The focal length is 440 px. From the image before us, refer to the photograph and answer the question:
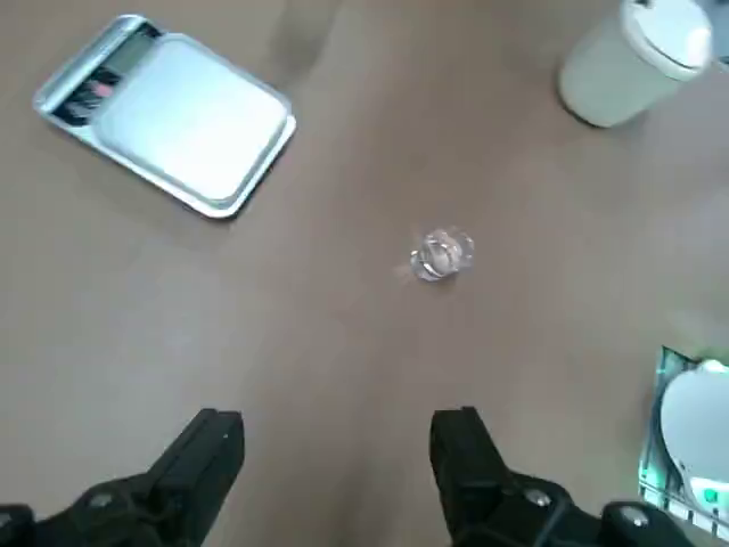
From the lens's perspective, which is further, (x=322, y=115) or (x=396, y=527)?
(x=322, y=115)

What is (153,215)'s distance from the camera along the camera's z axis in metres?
0.43

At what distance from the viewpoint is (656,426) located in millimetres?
559

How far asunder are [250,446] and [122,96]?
0.35 meters

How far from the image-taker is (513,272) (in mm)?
545

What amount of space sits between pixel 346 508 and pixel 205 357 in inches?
7.75

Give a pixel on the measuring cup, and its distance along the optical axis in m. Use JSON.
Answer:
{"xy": [441, 253], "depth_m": 0.489}

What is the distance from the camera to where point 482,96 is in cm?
59.9

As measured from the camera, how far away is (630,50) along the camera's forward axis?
53.1 centimetres

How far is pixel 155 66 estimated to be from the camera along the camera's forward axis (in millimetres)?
434

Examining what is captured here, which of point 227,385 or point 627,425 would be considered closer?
point 227,385

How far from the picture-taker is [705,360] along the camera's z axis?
23.35 inches

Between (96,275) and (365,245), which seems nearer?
(96,275)

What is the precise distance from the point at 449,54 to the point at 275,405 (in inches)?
19.87

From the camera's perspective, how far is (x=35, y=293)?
0.38 metres

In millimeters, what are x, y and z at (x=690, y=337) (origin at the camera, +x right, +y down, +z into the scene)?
(455, 84, 615)

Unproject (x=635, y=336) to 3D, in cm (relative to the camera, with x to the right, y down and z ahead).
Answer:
(35.6, 7.8, 58.3)

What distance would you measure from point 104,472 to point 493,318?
41.6cm
